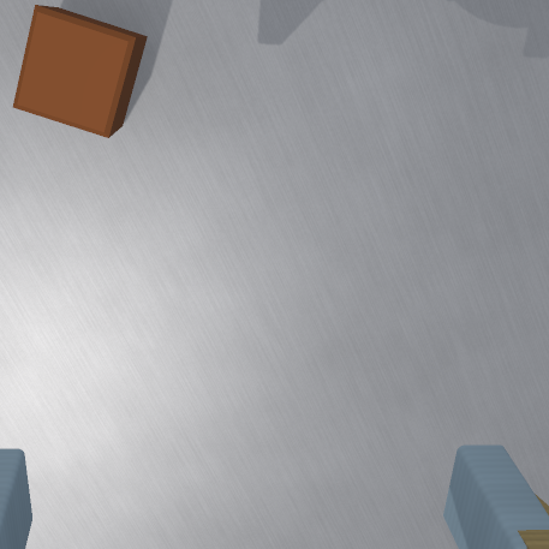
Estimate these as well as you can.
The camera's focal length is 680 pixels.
Input: Which is the closer one to the gripper tips, the spot at pixel (204, 198) or the spot at pixel (270, 455)?
Output: spot at pixel (204, 198)
Input: You're trying to reach the cube at (78, 70). Move left or right?
Output: left
Input: In the wrist cam view, is the cube at (78, 70) up or down from where the gripper points, and by how much (centimeters)?
Output: 4.8 up
Input: what is distance of the cube at (78, 70) to the camera
Use centimeters.
Output: 18.4
